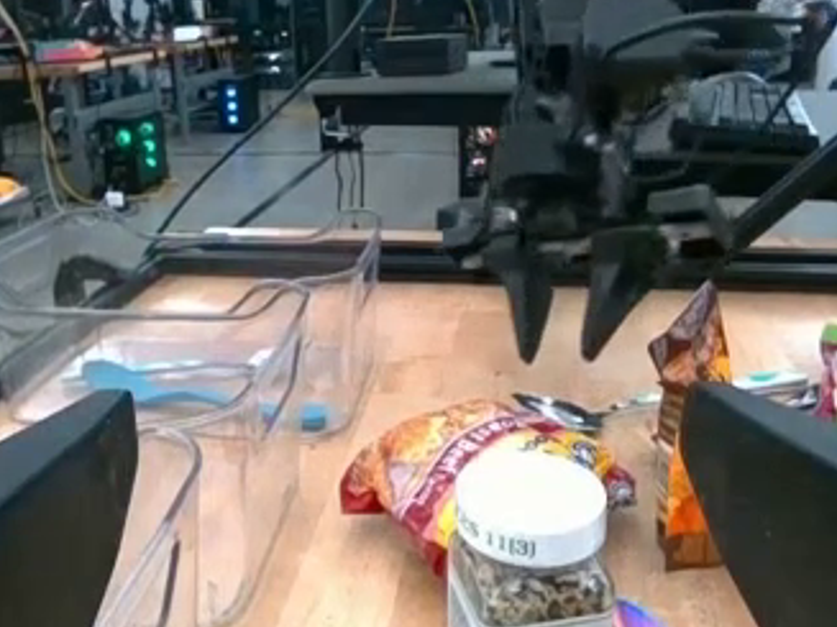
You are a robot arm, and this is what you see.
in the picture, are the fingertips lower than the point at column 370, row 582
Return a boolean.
False.
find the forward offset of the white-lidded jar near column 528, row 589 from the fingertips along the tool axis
9.7 centimetres.
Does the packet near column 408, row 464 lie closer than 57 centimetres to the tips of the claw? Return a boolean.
True
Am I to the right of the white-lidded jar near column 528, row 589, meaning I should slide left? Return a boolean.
False
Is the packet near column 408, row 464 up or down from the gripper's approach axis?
Down.
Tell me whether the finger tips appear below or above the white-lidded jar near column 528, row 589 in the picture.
Above.
